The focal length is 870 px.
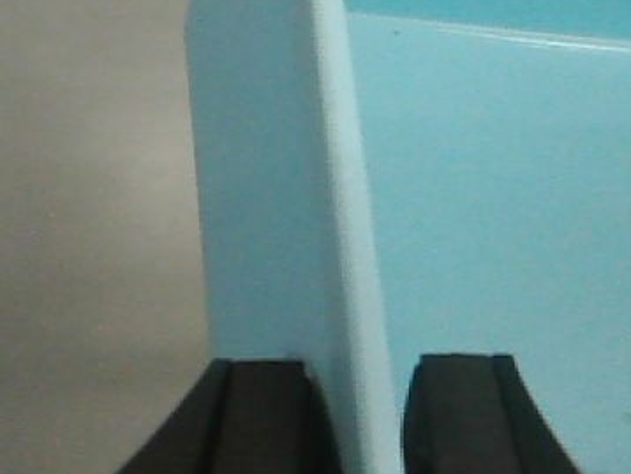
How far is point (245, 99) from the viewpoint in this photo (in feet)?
0.500

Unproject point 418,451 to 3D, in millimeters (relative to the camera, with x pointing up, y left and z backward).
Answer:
(-23, -11, -96)

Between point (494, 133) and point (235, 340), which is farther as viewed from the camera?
point (494, 133)

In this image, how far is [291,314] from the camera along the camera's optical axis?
0.401ft

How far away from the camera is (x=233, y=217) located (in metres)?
0.159

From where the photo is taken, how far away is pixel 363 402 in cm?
10.2

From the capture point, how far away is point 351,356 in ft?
0.346

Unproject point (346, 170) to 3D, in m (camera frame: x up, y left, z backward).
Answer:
(0.009, -0.004, -0.114)

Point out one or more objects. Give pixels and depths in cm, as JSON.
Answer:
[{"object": "pale blue bin", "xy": [630, 238], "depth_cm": 22.8}]

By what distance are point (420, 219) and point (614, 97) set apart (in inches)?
3.09

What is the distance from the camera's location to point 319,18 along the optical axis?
0.114 m

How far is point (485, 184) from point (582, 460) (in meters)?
0.070

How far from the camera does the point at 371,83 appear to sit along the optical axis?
22.8 cm

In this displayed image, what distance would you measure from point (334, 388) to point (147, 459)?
0.025 meters

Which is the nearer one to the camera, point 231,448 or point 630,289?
point 231,448

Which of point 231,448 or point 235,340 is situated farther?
point 235,340

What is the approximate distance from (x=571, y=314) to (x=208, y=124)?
0.098 metres

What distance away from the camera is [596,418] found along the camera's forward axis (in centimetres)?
20.3
